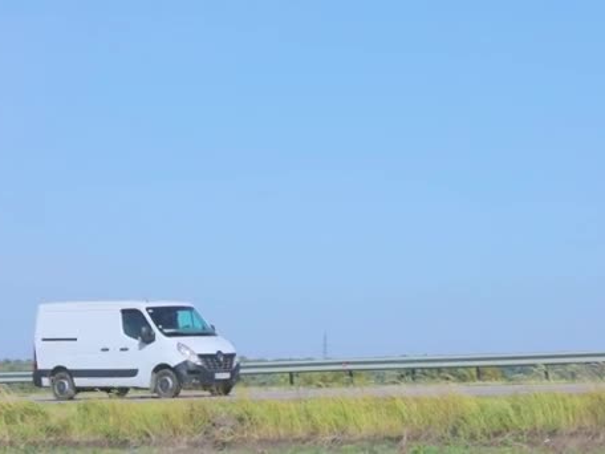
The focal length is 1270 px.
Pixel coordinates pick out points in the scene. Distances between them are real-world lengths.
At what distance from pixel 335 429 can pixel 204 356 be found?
981cm

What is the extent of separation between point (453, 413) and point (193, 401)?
4.17 metres

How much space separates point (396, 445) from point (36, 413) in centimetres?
599

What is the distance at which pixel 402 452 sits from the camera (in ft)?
50.1

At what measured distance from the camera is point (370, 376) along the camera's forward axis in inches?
1237

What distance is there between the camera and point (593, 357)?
94.3ft

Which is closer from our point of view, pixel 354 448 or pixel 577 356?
pixel 354 448

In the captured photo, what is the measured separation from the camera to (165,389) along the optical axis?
87.2 feet

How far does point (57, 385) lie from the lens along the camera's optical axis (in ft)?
93.2

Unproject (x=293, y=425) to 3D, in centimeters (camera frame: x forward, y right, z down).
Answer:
(1733, -12, 271)

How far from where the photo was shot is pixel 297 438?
1710 centimetres

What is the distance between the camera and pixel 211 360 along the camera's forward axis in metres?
26.6

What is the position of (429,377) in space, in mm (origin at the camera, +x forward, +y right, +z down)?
(30365, 3042, 3615)

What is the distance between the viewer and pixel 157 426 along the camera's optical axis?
17735 mm

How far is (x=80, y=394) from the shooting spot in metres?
29.3

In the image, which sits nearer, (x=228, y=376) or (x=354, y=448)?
(x=354, y=448)

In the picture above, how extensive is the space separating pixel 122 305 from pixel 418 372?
25.6ft

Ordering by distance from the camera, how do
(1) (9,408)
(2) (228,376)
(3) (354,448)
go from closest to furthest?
(3) (354,448) < (1) (9,408) < (2) (228,376)

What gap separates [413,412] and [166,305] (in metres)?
11.5

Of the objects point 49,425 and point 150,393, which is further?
point 150,393

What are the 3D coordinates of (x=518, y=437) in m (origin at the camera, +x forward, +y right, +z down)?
(16.07, 2.74, 2.67)

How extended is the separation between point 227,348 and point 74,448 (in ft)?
32.3

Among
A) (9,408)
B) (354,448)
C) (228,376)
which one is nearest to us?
(354,448)
